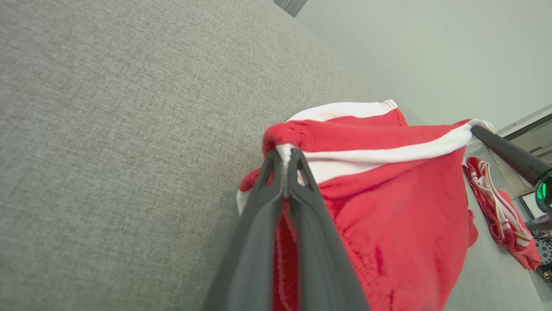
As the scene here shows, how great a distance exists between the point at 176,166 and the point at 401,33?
29.98 inches

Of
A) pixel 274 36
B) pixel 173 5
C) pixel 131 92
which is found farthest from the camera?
pixel 274 36

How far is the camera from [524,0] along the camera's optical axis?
22.12 inches

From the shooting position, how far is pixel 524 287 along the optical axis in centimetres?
38.9

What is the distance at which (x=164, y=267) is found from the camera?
0.110 metres

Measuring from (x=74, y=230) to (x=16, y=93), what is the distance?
68 millimetres

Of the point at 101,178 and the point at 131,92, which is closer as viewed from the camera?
the point at 101,178

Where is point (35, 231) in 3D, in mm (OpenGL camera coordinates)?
(-93, -30, -89)

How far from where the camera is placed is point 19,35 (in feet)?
0.360

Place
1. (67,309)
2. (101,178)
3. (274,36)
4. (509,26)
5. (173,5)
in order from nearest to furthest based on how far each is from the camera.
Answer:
(67,309) → (101,178) → (173,5) → (274,36) → (509,26)

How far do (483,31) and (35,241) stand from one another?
964mm

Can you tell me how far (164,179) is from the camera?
0.405ft

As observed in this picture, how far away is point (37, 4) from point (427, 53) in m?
0.861

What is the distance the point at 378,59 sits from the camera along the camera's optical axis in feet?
2.358

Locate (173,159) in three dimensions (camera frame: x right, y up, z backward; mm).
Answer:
(-55, -2, -130)

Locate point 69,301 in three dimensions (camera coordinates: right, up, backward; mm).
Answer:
(-78, -55, -88)

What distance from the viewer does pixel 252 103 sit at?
0.182 meters

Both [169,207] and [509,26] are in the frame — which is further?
[509,26]

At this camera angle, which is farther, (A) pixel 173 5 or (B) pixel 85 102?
(A) pixel 173 5

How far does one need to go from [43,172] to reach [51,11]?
0.098m

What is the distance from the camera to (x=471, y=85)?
2.549ft

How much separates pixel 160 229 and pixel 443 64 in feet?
2.976

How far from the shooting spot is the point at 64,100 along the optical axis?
0.364 ft
